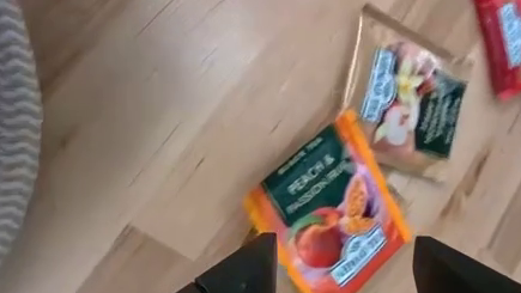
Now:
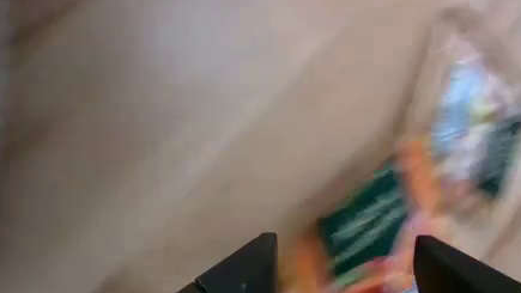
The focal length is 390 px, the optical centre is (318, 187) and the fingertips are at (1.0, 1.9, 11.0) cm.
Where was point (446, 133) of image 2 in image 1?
[380, 103]
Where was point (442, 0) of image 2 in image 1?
[362, 0]
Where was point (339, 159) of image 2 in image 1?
[289, 133]
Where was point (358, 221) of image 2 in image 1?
[304, 179]
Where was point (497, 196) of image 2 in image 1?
[445, 154]
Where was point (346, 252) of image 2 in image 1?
[297, 203]
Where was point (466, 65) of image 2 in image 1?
[392, 46]
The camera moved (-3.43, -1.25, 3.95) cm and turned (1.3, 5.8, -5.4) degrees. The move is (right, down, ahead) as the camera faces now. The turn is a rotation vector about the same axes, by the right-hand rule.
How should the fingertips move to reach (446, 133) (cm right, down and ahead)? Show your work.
Same point in image 1: (380, 103)
Lens distortion: small
Without the rotation = (380, 103) rotated by (-1.3, -5.8, 5.4) degrees = (347, 117)
Shift in x = 347 - 446 = -99 px
Pixels from centre = 347 - 318 = 29 px
Depth = (focal length × move right - pixels from centre × move ahead) / shift = (390 × (-3.43) - 29 × 3.95) / (-99) = (-1337.7 - 114.55) / (-99) = -1452.25 / (-99) = 14.7 cm
Right of the camera = (x - centre x) × depth / focal length = (446 - 318) × 14.7 / 390 = 4.8 cm
Down from the camera = (y - centre y) × depth / focal length = (133 - 187) × 14.7 / 390 = -2.0 cm
Offset = (right, down, depth) - fingertips = (4.8, -2.0, 14.7) - (1.0, 1.9, 11.0) = (3.8, -3.9, 3.7) cm
Between the fingers? no
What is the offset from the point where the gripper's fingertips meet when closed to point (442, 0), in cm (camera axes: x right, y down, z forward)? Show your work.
Same point in image 1: (362, 0)
Lens distortion: small
Without the rotation = (362, 0) rotated by (-1.3, -5.8, 5.4) degrees = (339, 15)
Shift in x = 339 - 442 = -103 px
Pixels from centre = 339 - 318 = 21 px
Depth = (focal length × move right - pixels from centre × move ahead) / shift = (390 × (-3.43) - 21 × 3.95) / (-103) = (-1337.7 - 82.95) / (-103) = -1420.65 / (-103) = 13.8 cm
Right of the camera = (x - centre x) × depth / focal length = (442 - 318) × 13.8 / 390 = 4.4 cm
Down from the camera = (y - centre y) × depth / focal length = (0 - 187) × 13.8 / 390 = -6.6 cm
Offset = (right, down, depth) - fingertips = (4.4, -6.6, 13.8) - (1.0, 1.9, 11.0) = (3.4, -8.5, 2.8) cm
Between the fingers? no
